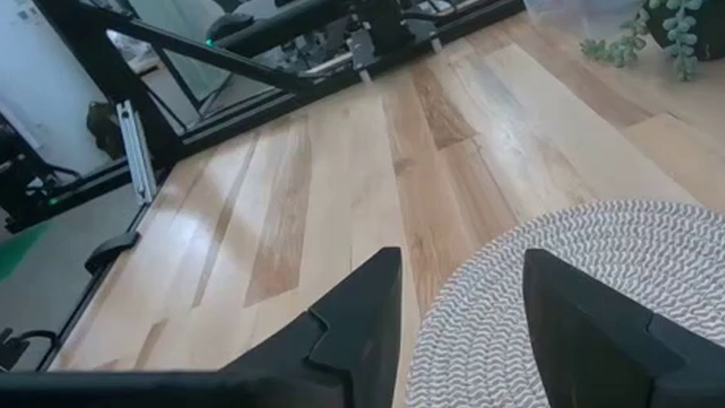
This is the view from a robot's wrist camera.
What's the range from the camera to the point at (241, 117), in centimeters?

75.3

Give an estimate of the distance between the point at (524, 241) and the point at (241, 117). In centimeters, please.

54.6

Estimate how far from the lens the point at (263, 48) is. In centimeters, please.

76.3

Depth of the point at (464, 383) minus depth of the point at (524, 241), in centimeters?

-5.8

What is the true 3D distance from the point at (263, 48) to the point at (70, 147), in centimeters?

373.2

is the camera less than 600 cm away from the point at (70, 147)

Yes.

